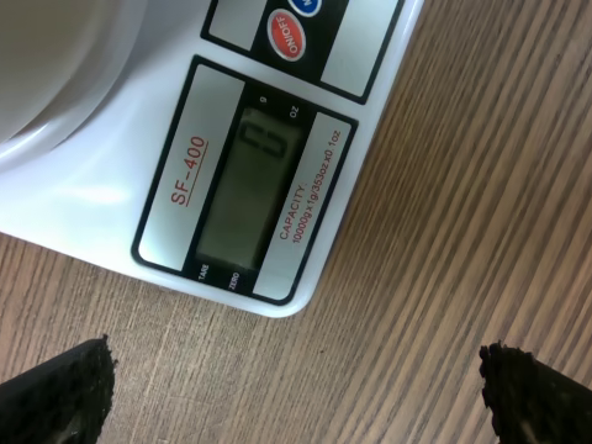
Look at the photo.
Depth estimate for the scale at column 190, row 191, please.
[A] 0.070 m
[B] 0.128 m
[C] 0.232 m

B

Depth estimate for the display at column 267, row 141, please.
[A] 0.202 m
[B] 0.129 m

B

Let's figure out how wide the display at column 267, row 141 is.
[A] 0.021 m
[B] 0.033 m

A

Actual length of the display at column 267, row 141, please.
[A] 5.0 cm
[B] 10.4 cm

A

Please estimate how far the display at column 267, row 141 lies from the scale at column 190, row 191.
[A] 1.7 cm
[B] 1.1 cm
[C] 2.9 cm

C

